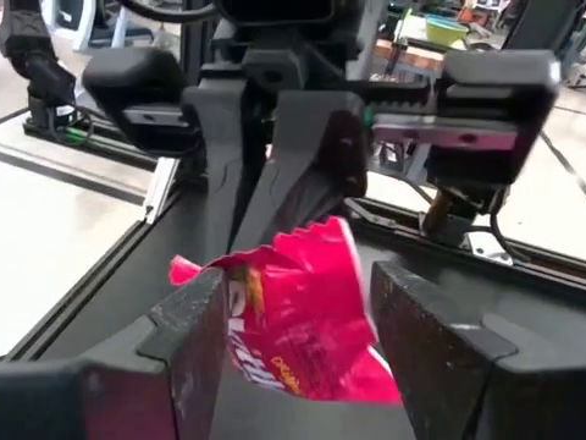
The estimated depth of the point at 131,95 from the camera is 17.8 centimetres.
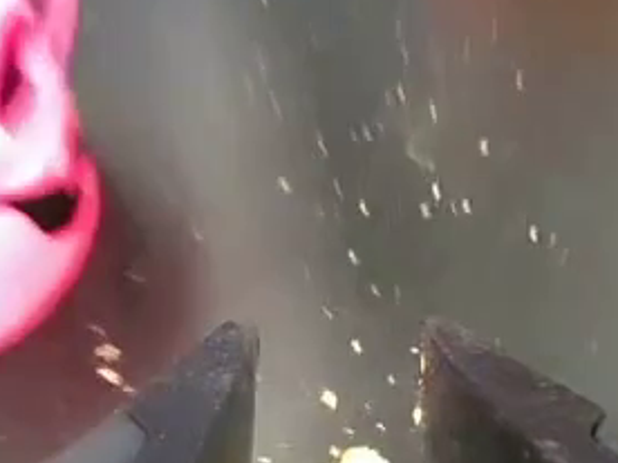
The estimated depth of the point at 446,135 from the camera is 23.0 centimetres.
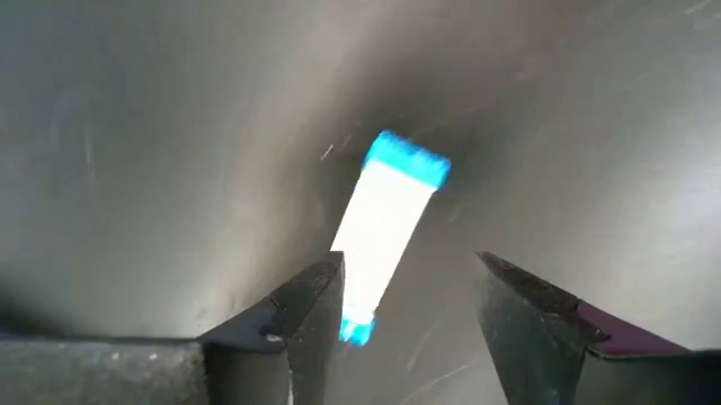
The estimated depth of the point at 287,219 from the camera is 17.3 centimetres.
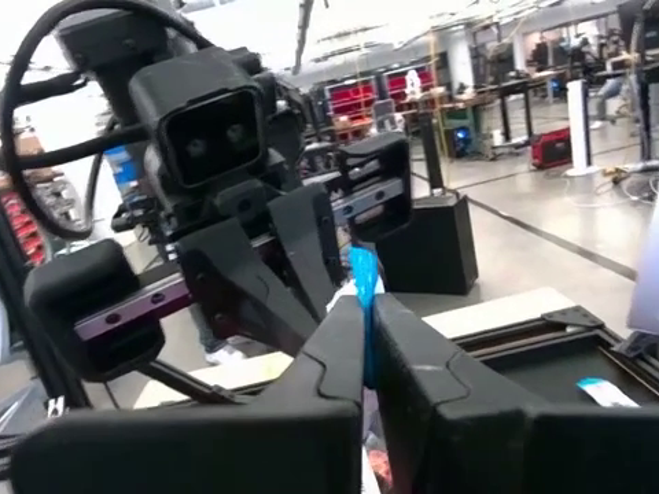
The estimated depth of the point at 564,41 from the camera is 481.3 centimetres.
